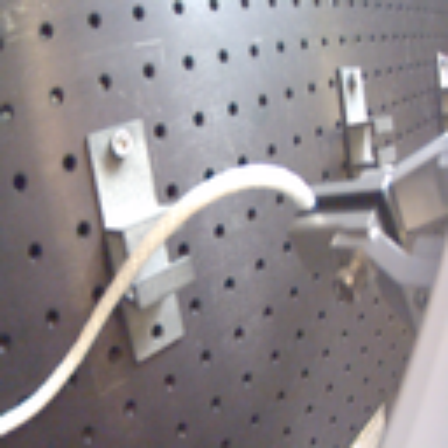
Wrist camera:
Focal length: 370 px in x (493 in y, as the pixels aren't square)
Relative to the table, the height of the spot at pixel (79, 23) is 0.0 cm.
